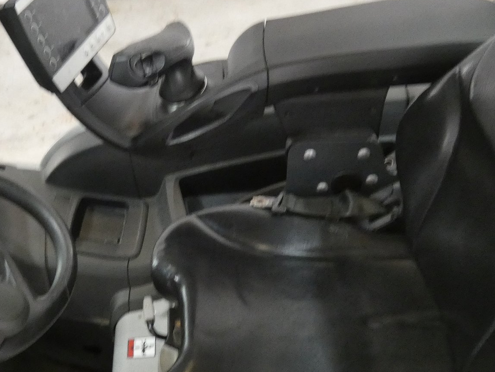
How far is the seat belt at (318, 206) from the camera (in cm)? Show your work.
Endpoints: (250, 205), (401, 193)
Physical size: about 25.3 cm
Size in the image = sqrt((401 - 250)^2 + (205 - 193)^2) = 151 px
Focal length: about 600 px
Depth = focal length * physical size / size in the image = 600 * 25.3 / 151 = 100.5 cm
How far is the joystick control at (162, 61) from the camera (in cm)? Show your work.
Endpoints: (108, 76), (203, 77)
Physical size: about 14.8 cm
Size in the image = sqrt((203 - 108)^2 + (77 - 76)^2) = 95 px
Depth = focal length * physical size / size in the image = 600 * 14.8 / 95 = 93.5 cm
